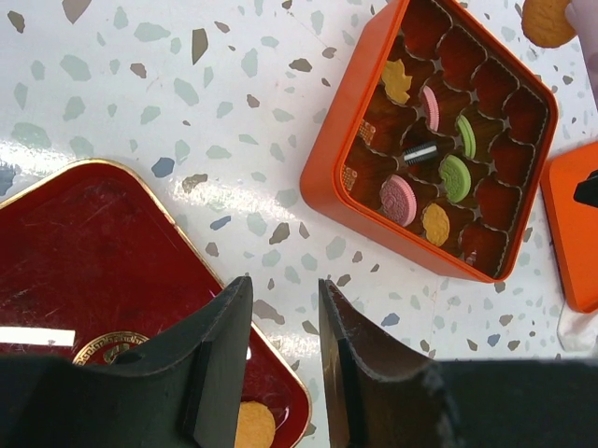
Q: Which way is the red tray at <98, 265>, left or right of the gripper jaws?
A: left
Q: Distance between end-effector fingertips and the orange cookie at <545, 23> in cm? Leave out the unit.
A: 22.9
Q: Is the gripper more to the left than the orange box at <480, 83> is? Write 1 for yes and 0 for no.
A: 1
